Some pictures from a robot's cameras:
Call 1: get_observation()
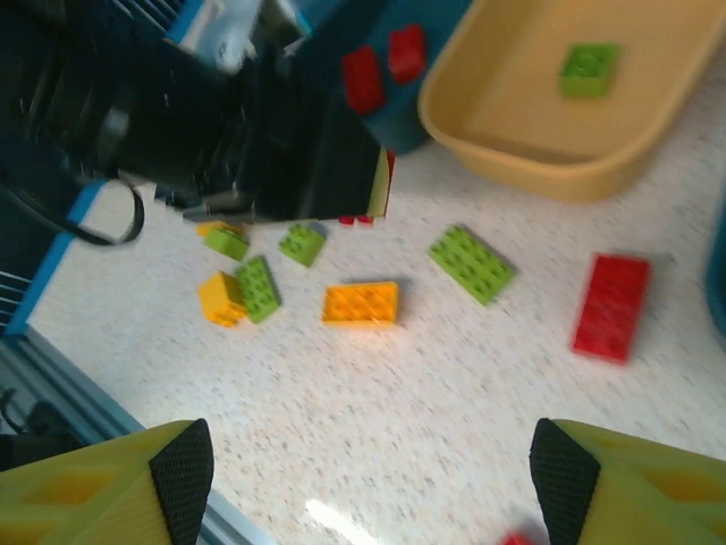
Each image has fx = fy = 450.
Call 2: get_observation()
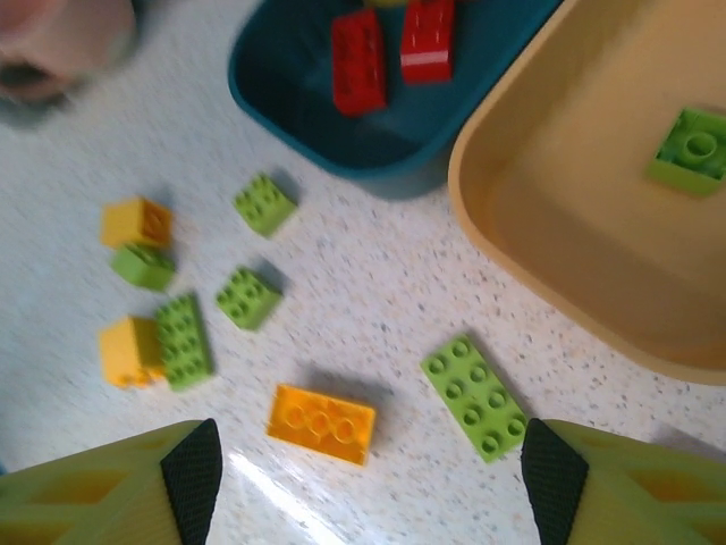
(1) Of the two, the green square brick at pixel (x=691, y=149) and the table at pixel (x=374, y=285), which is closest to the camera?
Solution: green square brick
